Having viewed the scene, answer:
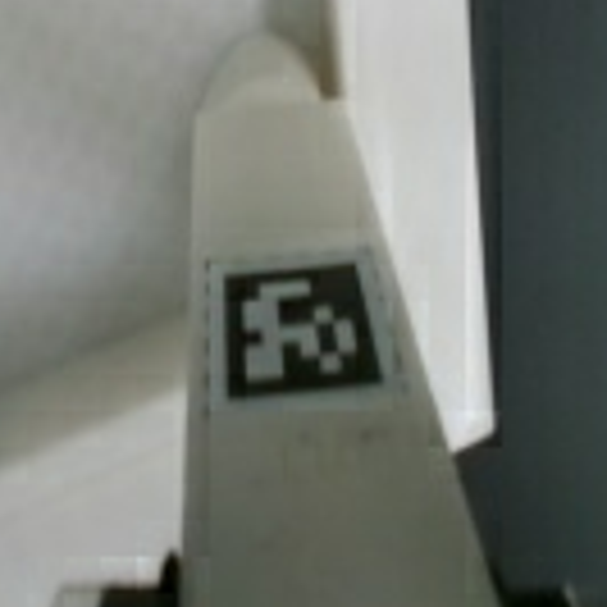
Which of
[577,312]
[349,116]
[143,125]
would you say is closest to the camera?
[349,116]

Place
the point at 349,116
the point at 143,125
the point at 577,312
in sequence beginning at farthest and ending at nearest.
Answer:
1. the point at 577,312
2. the point at 143,125
3. the point at 349,116

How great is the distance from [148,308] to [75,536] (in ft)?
0.122

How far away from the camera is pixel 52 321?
0.186m

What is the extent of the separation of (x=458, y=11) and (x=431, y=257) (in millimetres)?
32

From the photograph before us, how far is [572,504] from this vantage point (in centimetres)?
22.0

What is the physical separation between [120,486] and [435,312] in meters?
0.077

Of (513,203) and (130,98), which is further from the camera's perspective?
(513,203)

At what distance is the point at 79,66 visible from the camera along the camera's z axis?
172mm

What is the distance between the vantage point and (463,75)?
15.6 cm

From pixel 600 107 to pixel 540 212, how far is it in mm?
21

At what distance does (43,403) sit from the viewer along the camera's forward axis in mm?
178

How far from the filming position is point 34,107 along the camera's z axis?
173 mm

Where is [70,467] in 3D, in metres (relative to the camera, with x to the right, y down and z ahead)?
(-0.054, 0.021, 0.168)

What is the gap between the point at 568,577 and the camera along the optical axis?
0.739ft

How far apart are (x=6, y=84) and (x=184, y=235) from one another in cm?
4.7

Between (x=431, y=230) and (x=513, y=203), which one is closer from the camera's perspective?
(x=431, y=230)

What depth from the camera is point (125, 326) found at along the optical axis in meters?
0.188

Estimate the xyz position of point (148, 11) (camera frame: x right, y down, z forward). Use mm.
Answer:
(-37, -39, 171)

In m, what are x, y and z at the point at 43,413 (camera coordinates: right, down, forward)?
(-0.064, 0.015, 0.176)

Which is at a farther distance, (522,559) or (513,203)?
(522,559)

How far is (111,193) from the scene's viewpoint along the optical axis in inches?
7.09

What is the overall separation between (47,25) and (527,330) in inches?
5.32
